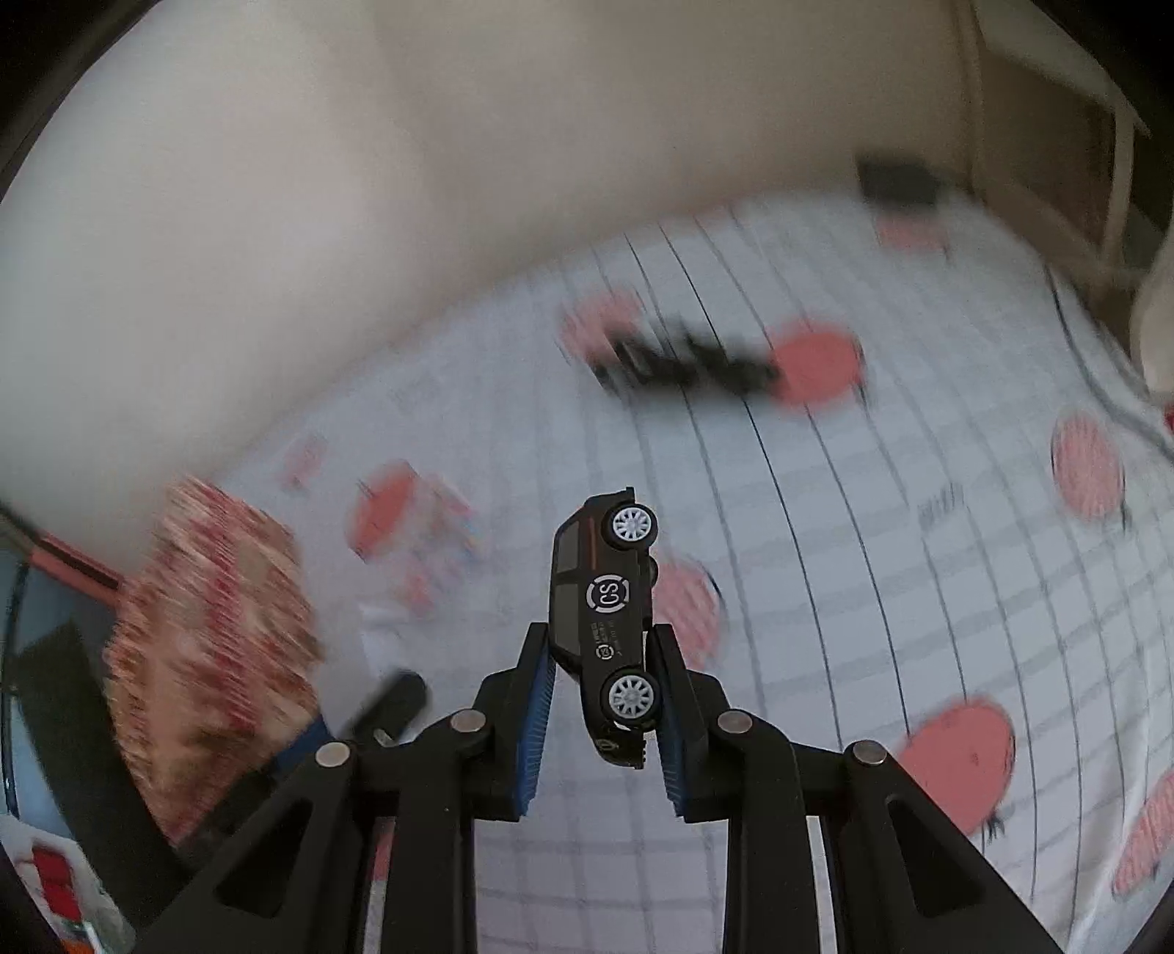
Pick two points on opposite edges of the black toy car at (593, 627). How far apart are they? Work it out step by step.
Actual span ≈ 2.4 cm
Edges: (548, 628), (650, 627)
Span in pixels = √((650 - 548)² + (628 - 627)²) = 102 px
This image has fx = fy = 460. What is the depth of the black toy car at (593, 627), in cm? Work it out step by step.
Depth = focal length · actual span / span in pixels = 460 · 2.4 / 102 = 10.8 cm
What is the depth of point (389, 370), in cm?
36.9
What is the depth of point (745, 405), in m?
0.211
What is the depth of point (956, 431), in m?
0.159
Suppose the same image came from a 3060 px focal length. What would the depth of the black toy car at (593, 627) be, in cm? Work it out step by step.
Depth = focal length · actual span / span in pixels = 3060 · 2.4 / 102 = 72.0 cm
